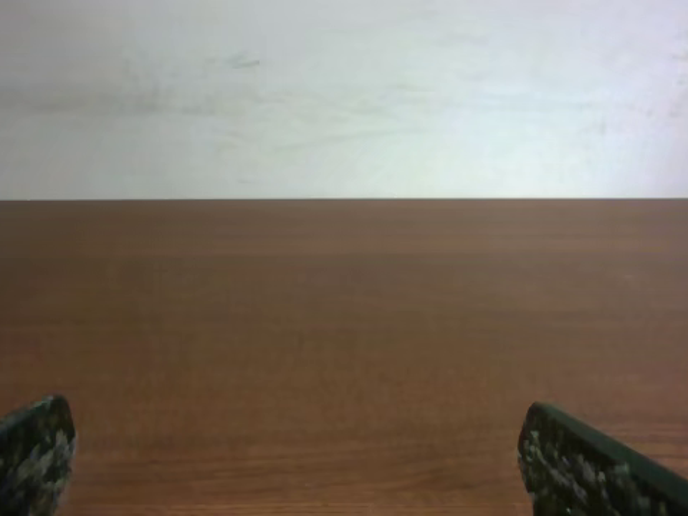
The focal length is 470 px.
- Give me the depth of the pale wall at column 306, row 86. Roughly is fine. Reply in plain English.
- In this image, the depth of the pale wall at column 306, row 86 is roughly 557 millimetres.
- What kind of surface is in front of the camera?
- It is a flat brown surface that looks like wood.
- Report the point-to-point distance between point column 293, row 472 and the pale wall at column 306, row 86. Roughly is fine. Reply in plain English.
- The estimated distance from the pale wall at column 306, row 86 to point column 293, row 472 is 438 millimetres.
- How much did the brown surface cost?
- Can't tell from the photo.
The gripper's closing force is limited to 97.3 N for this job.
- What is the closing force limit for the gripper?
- The closing force limit is 97.3 N.
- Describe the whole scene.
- A bare, brown, wood-look surface fills most of the view, with a pale, slightly marked wall behind it. Two dark, speckled gripper fingers poke in at the bottom left and bottom right corners, and nothing is resting on the surface between them.
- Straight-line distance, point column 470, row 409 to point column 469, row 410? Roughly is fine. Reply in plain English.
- The distance separating point column 470, row 409 and point column 469, row 410 is roughly 2 millimetres.
